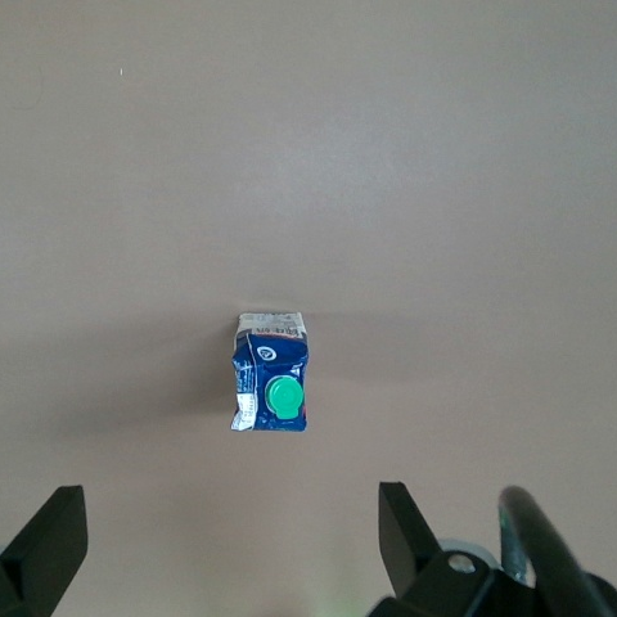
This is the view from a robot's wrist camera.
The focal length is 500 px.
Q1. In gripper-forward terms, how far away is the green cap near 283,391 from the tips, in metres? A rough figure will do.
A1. about 0.25 m

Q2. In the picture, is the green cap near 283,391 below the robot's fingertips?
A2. no

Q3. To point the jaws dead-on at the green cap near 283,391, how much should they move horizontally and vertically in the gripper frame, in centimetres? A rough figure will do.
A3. right 3 cm, down 4 cm

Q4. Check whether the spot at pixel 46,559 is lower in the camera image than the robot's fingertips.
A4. yes

